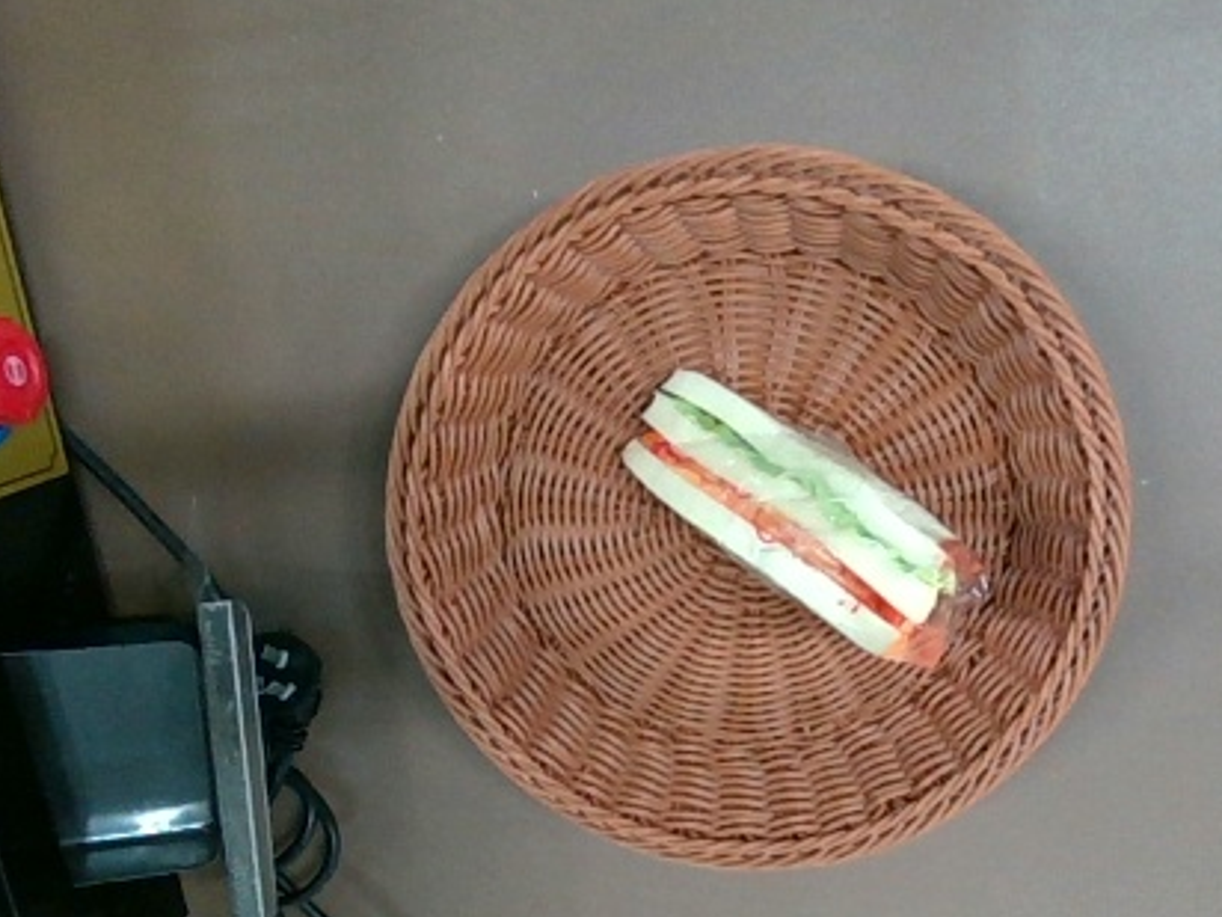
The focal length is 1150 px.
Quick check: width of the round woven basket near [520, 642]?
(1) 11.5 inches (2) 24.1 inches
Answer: (1) 11.5 inches
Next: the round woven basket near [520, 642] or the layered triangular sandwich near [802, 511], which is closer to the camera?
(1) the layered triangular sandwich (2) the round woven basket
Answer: (1) the layered triangular sandwich
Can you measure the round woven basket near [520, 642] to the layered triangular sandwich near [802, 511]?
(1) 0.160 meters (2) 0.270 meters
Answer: (1) 0.160 meters
